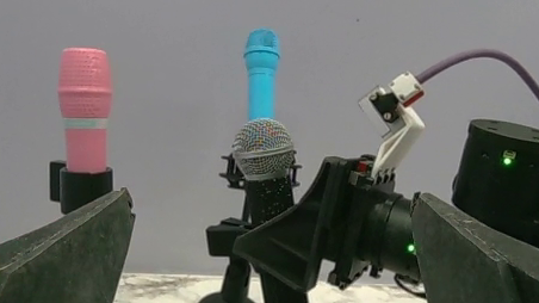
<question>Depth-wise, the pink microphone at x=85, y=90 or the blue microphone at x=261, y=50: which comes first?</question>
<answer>The pink microphone</answer>
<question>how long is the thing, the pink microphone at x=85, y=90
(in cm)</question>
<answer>10.8 cm</answer>
